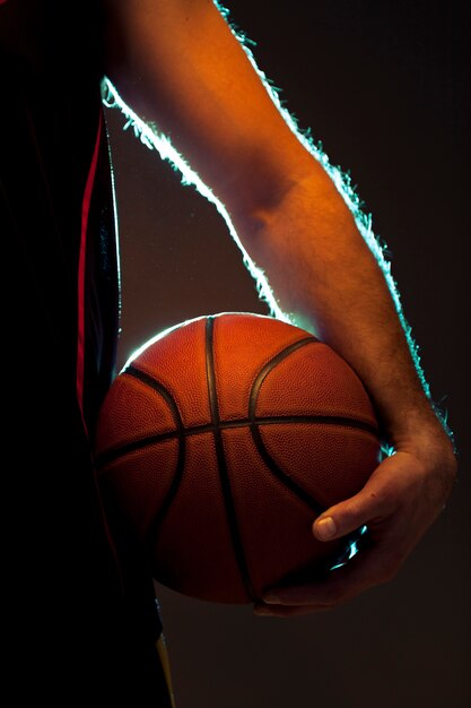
- the basketball seen at (234, 452) distance from viewpoint (cm): 106.1
- depth reading for point (250, 143) (cm): 117.7
- point (282, 208) depth (cm): 118.6
- camera depth of point (0, 163) (cm): 103.5
- distance from the basketball seen at (234, 452) to point (250, 143) (cm): 29.7
